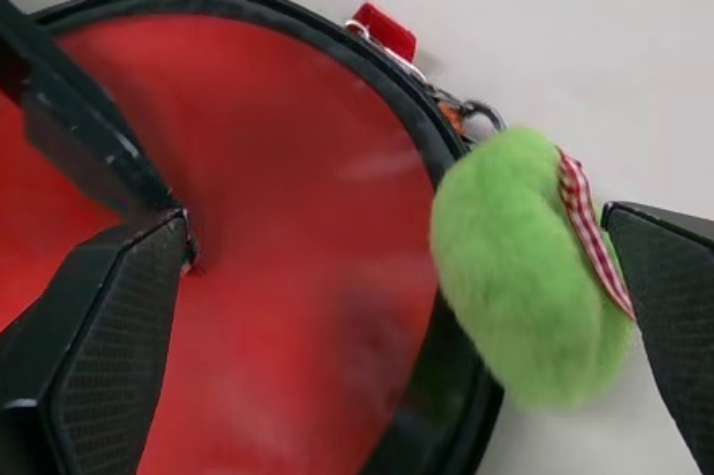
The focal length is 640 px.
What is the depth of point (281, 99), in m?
0.184
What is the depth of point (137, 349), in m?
0.078
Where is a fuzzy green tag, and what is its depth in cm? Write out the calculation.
Position in the image: (523, 261)
Endpoints: (479, 147), (581, 402)
Size in pixels = sqrt((581 - 479)**2 + (402 - 147)**2) = 275 px
Physical size ~ 5.8 cm
Depth = focal length * physical size / size in pixels = 640 * 5.8 / 275 = 13.5 cm
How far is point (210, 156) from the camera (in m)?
0.175
